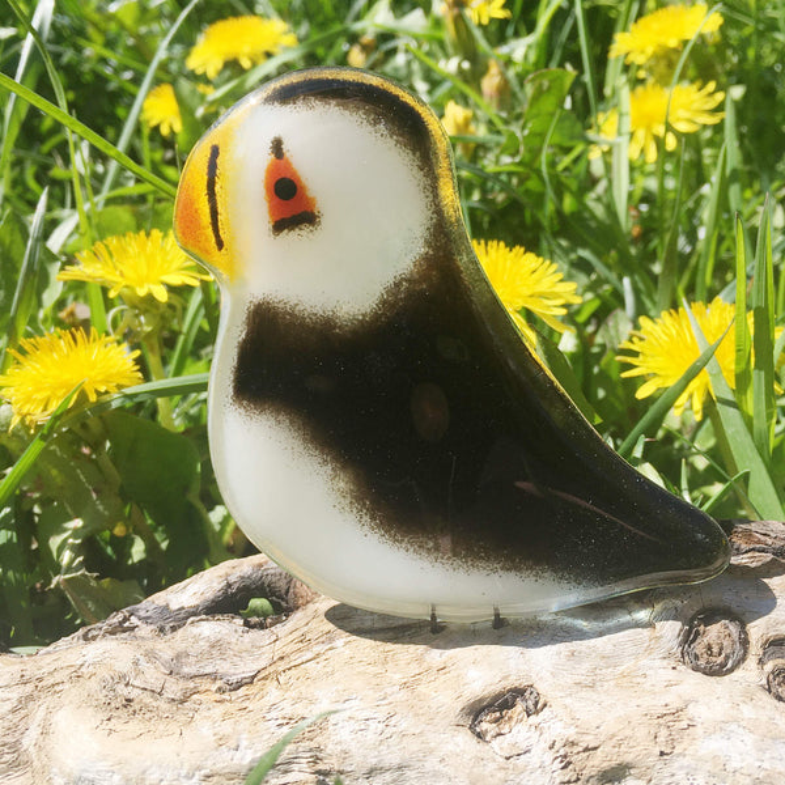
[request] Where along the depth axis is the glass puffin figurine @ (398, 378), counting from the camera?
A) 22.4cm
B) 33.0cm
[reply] B) 33.0cm
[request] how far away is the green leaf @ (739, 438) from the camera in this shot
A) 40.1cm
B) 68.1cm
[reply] A) 40.1cm
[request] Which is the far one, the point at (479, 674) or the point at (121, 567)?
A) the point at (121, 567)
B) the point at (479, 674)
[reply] A) the point at (121, 567)
